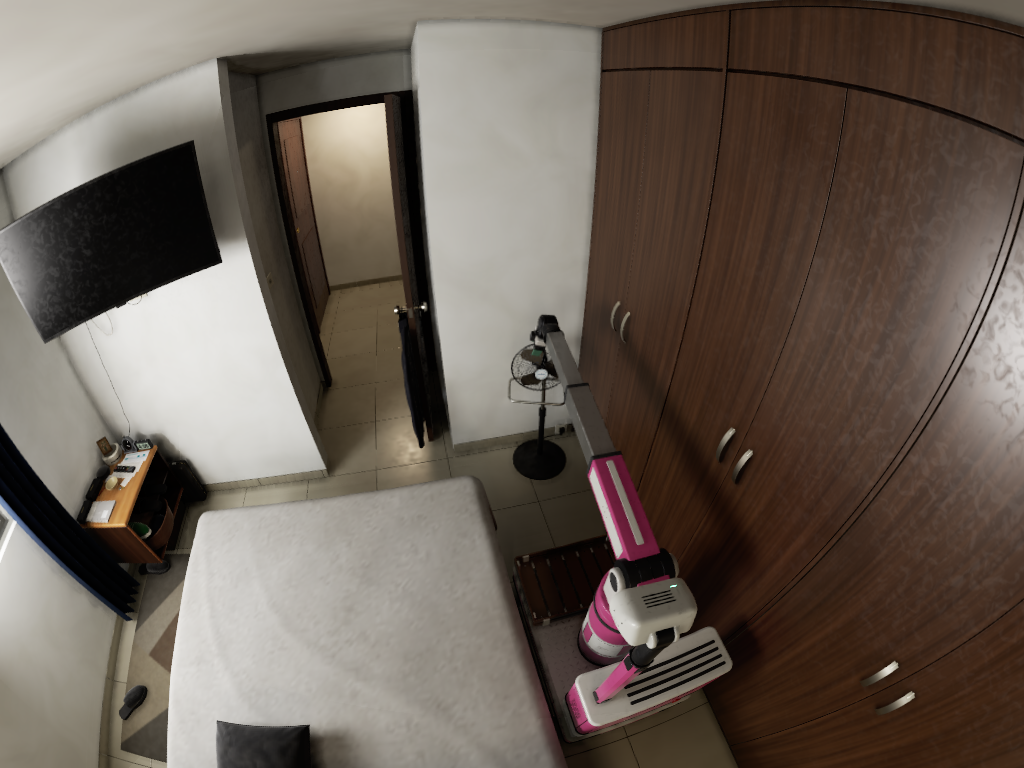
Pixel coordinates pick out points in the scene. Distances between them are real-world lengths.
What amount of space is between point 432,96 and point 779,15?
4.361 ft

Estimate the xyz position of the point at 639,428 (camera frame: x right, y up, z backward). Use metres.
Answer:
(0.579, -0.202, -1.872)

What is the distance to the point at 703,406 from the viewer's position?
136.8 cm

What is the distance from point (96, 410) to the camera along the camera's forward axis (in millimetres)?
1729

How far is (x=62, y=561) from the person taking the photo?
1.093 meters

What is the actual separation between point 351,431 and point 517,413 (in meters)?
1.193

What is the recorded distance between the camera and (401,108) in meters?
2.170

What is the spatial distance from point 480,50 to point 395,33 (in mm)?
474

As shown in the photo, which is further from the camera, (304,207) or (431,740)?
(304,207)

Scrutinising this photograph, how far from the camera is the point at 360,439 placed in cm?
279.2

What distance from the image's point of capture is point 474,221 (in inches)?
73.09

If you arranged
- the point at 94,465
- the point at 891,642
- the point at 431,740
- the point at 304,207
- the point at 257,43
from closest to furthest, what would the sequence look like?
the point at 891,642, the point at 431,740, the point at 257,43, the point at 94,465, the point at 304,207

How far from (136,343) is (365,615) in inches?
71.89

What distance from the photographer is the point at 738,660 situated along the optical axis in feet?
3.927

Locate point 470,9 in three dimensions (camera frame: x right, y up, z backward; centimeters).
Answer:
(-15.1, 136.1, -112.3)

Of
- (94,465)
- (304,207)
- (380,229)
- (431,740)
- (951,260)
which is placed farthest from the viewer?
(380,229)

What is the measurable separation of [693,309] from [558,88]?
3.735 feet

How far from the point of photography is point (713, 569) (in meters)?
1.373

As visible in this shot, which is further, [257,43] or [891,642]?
[257,43]

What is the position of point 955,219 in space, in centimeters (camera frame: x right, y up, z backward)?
(79.0, 29.3, -41.9)

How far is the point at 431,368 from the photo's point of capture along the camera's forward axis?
11.154 ft

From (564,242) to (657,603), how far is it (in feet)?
5.795

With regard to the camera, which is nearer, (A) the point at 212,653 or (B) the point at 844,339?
(B) the point at 844,339
